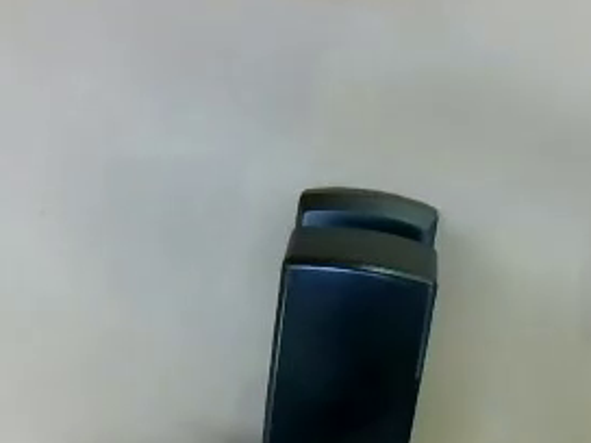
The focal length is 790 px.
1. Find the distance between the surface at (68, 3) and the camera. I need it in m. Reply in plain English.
Roughly 0.191 m.
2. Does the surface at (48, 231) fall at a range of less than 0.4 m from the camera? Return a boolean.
True
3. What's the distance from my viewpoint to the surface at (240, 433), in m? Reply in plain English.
Maybe 0.194 m.
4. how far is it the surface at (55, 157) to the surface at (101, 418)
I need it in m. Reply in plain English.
Somewhere around 0.067 m.
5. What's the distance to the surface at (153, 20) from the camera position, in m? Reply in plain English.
About 0.189 m.
